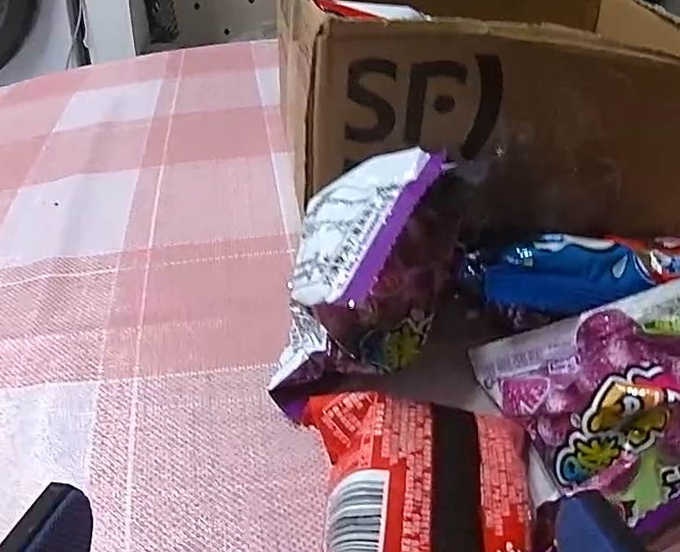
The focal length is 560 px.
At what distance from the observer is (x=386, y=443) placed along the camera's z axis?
0.591ft

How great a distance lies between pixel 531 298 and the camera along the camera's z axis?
8.42 inches

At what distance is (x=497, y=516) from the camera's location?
16.6 centimetres

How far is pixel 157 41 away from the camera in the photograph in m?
2.597

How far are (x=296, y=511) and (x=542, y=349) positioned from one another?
11.7cm

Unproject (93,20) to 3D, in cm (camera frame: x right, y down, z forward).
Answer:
(-94.7, -102.6, 187.7)

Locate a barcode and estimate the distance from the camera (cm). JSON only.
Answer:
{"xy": [359, 529], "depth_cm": 15.7}

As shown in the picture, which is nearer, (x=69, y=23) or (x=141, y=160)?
(x=141, y=160)

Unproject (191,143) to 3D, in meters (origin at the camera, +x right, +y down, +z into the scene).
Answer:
(-0.115, -0.105, 0.419)

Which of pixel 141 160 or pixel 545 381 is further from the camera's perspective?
pixel 141 160

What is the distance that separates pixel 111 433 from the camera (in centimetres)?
21.6

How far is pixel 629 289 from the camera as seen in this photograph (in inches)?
8.20

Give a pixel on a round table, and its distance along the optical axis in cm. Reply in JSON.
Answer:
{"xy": [50, 323], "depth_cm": 26.5}

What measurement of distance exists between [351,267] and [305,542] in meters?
0.099

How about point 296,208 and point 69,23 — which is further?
point 69,23

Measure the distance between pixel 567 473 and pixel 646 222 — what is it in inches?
6.12

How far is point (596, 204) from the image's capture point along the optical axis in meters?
0.255

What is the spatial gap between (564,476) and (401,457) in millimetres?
67

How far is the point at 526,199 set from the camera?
251 mm

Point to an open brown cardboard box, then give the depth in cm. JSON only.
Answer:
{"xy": [530, 115], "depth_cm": 22.4}
